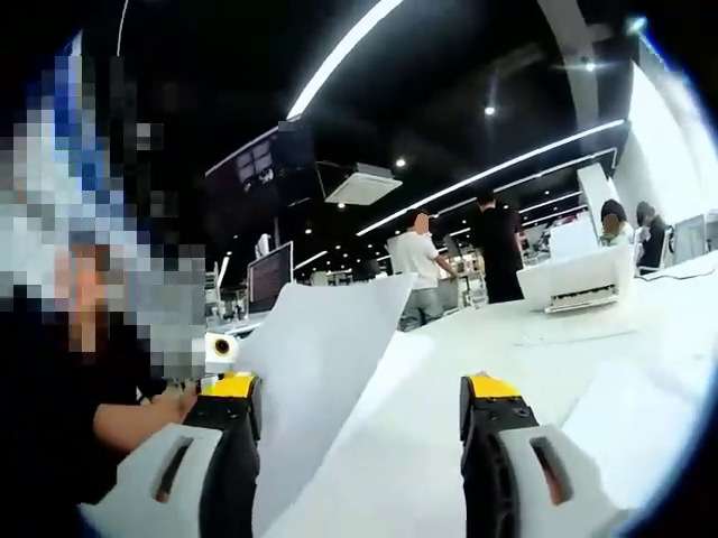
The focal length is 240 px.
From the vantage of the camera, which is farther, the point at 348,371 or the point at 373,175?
the point at 373,175

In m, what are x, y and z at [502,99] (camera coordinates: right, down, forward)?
(1.793, -2.193, 1.958)

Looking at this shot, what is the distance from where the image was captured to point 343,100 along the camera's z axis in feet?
6.75

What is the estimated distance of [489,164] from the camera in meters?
3.52

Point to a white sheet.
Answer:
[320, 359]

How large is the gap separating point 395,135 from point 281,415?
3298 millimetres

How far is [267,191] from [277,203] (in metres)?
0.07

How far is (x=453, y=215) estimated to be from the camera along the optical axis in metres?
5.53

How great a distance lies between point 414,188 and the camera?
424.8cm

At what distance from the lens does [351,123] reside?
96.80 inches

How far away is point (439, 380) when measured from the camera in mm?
369

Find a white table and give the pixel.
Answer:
(561,359)

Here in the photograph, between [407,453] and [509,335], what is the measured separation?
0.44 metres

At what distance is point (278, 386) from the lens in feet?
0.62

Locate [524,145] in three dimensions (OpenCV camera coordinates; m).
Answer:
(2.790, -2.169, 2.842)

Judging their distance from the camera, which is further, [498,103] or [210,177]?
[498,103]

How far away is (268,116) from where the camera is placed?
6.761 ft

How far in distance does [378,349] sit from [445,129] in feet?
11.22

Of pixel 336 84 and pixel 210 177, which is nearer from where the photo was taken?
pixel 210 177
